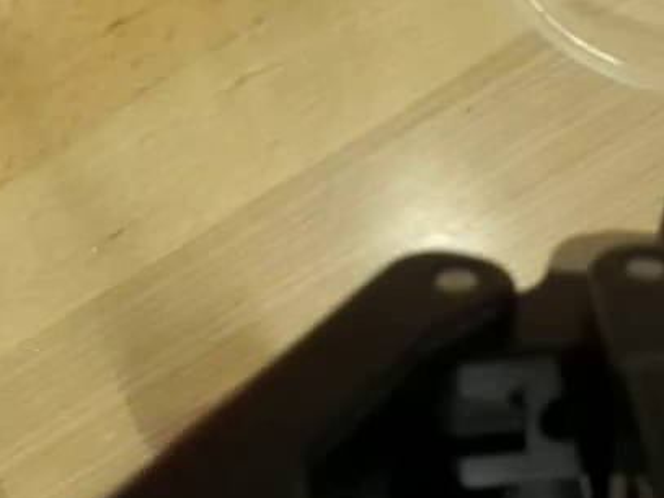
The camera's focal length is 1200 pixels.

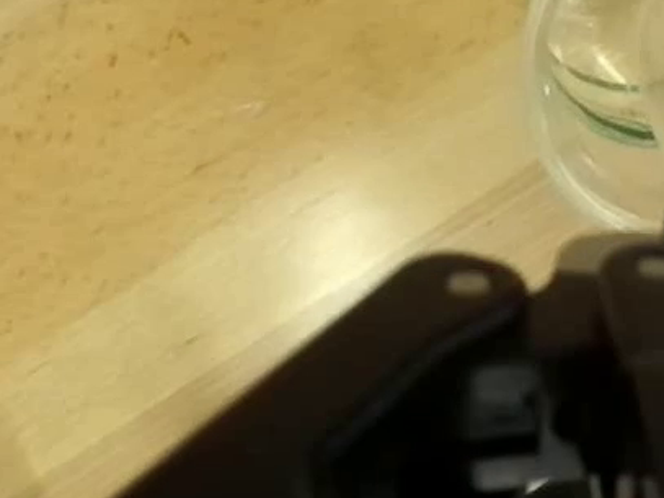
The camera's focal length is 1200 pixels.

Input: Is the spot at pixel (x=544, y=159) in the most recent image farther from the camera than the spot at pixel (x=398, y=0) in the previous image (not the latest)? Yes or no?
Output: yes
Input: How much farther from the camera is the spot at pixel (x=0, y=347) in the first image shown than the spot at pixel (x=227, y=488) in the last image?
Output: 11.1 inches
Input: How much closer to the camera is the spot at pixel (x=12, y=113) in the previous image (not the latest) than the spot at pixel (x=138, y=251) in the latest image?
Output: 2.2 inches
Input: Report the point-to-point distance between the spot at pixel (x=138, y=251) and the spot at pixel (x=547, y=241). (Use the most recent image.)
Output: approx. 5.3 inches
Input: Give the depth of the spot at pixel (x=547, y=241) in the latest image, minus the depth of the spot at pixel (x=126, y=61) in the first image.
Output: 3.1 inches
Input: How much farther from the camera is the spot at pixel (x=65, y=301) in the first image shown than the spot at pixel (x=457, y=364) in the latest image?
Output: 10.0 inches
